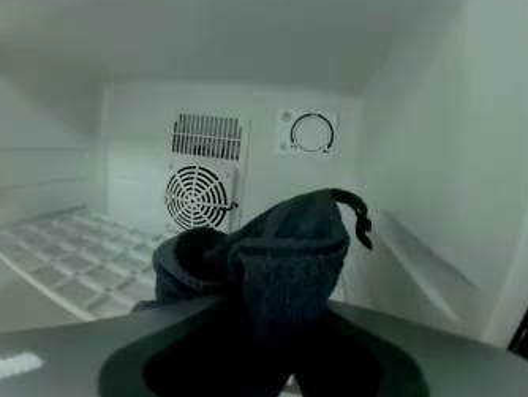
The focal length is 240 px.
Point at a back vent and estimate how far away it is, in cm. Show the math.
Location: (204, 136)
Opposite edges: (205, 158), (210, 115)
Apparent span = √((210 − 205)² + (158 − 115)²) = 43 px
True span ≈ 5.0 cm
Depth = focal length × true span / apparent span = 240 × 5.0 / 43 = 27.9 cm
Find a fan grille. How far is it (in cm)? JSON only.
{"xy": [196, 198], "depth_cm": 26.7}
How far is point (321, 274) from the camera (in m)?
0.07
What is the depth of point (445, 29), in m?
0.07
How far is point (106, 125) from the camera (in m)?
0.30
